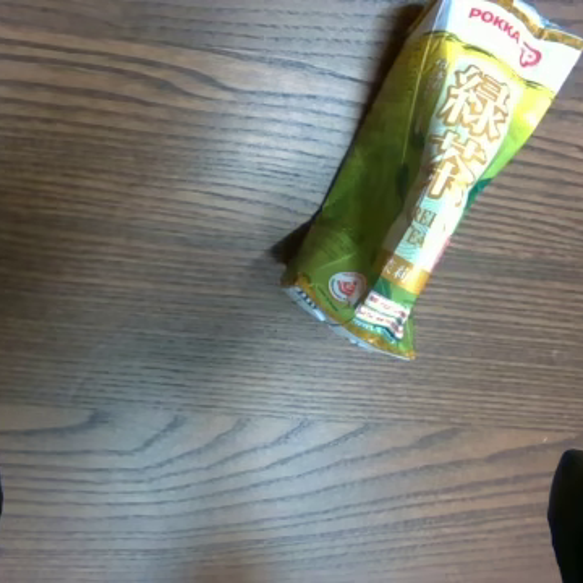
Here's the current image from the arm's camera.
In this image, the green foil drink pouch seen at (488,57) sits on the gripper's right.
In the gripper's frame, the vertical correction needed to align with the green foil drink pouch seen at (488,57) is 6.6 centimetres up.
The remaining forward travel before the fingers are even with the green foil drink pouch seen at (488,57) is 11.9 centimetres.
